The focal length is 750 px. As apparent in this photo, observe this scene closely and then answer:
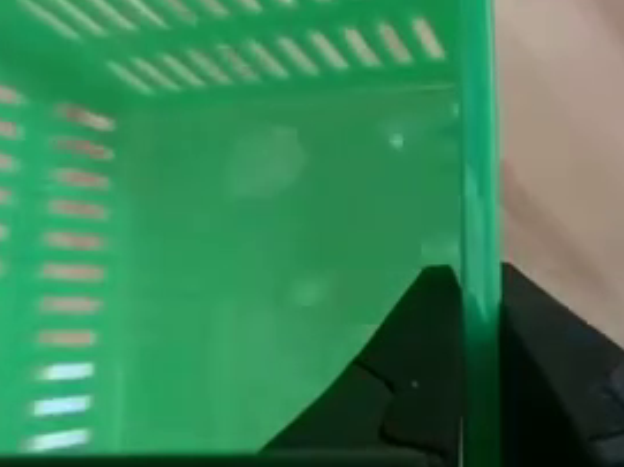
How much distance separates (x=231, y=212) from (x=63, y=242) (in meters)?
0.040

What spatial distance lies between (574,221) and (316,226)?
122mm

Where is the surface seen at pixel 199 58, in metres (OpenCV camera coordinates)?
(-0.025, -0.040, 0.169)

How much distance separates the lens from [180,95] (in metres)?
0.187

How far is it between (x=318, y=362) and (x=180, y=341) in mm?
36

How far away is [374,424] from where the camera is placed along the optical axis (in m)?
0.063

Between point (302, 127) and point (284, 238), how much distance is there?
0.089 feet

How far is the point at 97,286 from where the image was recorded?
0.192 metres

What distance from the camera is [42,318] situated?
0.583 ft

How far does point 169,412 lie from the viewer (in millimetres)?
189

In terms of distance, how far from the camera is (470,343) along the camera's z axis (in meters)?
0.088

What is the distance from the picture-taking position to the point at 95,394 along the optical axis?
7.41 inches

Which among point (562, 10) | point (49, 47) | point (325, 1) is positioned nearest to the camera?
point (325, 1)

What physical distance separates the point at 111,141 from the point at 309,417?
0.147 metres

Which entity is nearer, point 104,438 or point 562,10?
point 104,438

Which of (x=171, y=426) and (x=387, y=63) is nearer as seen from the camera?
(x=387, y=63)

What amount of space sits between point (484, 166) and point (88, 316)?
0.409 feet

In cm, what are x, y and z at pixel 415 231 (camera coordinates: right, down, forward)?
(2.4, -0.1, 16.9)

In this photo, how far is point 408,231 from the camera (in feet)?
0.557

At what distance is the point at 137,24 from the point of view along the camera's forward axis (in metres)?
0.158

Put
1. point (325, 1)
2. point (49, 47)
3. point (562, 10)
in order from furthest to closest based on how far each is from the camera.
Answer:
1. point (562, 10)
2. point (49, 47)
3. point (325, 1)

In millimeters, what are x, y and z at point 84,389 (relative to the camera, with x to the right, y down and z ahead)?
(-53, 36, 186)

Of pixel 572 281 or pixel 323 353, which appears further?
pixel 572 281
